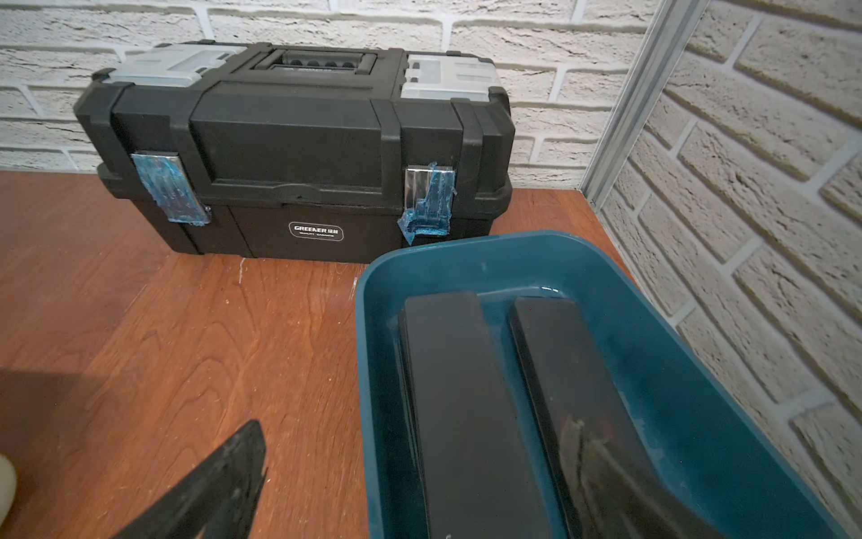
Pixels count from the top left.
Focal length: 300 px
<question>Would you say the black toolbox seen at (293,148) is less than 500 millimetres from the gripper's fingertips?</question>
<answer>yes</answer>
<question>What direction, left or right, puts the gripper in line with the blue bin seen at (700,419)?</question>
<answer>right</answer>
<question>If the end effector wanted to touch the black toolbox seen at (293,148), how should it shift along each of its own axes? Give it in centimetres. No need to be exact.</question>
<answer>left by 11 centimetres, up by 5 centimetres, forward by 21 centimetres</answer>
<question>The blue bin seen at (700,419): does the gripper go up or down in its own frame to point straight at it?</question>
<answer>down</answer>
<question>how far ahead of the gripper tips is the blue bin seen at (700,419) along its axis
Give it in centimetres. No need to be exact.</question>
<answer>9 centimetres</answer>
